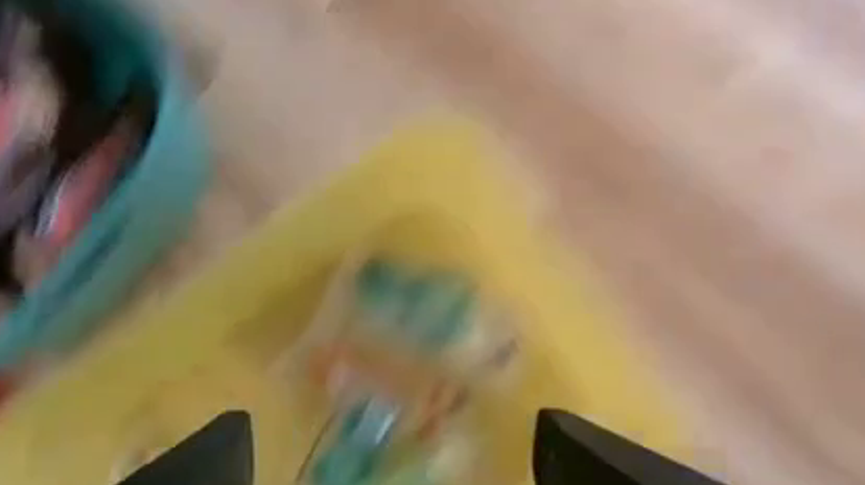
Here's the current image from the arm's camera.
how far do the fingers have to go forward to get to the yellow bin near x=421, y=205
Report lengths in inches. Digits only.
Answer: 6.3
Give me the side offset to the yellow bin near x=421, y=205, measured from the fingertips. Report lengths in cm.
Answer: 2.0 to the right
